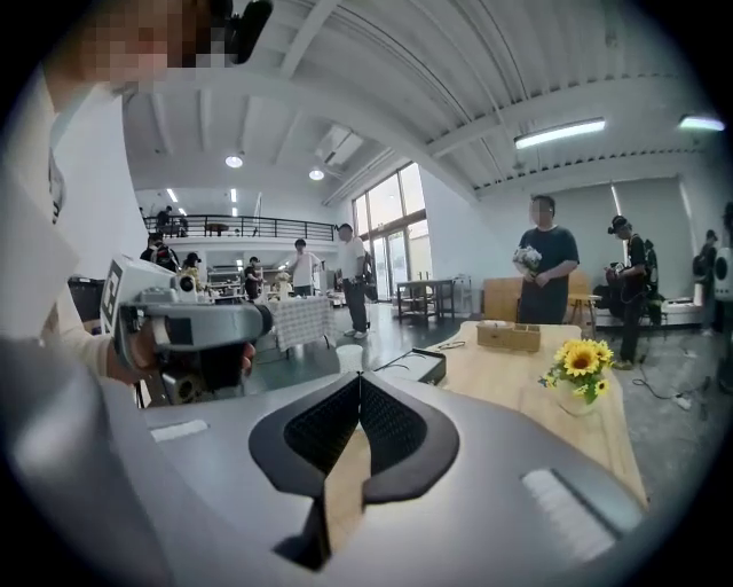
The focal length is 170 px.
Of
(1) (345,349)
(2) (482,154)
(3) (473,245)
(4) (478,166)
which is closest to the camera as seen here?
(1) (345,349)

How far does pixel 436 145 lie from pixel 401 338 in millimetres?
2676

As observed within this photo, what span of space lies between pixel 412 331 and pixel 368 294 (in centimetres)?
91.7

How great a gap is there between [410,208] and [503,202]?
2.69 metres

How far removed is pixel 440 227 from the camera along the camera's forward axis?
387.1 centimetres

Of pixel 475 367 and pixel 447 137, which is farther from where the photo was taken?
pixel 447 137

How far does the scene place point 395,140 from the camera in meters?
1.56

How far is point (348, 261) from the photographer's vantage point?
8.441 feet

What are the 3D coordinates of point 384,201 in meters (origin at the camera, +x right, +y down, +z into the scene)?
(0.706, -3.085, 5.737)

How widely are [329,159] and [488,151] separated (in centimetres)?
444.4

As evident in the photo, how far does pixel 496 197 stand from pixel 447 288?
7.233 ft

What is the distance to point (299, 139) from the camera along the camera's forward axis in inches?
174.27

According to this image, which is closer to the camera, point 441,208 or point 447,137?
point 447,137

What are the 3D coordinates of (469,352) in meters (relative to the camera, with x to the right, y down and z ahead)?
(0.483, 0.296, 0.702)

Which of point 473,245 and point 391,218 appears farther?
point 391,218

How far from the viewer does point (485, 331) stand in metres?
0.74

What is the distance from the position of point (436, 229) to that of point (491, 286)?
1846 millimetres

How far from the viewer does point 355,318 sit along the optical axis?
2606 mm

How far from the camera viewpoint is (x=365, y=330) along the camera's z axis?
263.2cm

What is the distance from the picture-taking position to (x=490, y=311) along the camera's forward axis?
9.884ft

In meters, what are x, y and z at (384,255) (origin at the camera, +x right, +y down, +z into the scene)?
(0.690, -1.153, 5.913)

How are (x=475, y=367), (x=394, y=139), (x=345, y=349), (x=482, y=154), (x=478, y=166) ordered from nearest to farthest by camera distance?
1. (x=345, y=349)
2. (x=475, y=367)
3. (x=394, y=139)
4. (x=482, y=154)
5. (x=478, y=166)

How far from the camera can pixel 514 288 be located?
263.5 centimetres
